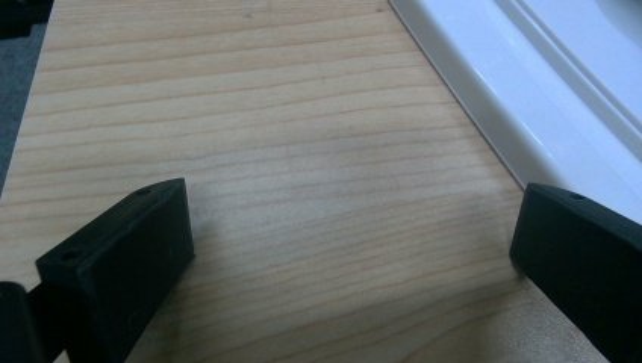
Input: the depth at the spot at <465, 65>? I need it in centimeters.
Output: Its depth is about 12.0 centimeters.
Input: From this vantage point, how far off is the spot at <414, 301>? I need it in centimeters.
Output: Depth: 9.4 centimeters.
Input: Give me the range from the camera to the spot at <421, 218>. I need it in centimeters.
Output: It's about 10.5 centimeters away.
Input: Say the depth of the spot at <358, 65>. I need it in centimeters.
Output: 13.0 centimeters from the camera.
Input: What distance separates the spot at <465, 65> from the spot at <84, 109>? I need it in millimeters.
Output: roughly 141 millimeters
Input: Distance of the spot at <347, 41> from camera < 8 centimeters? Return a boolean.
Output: False
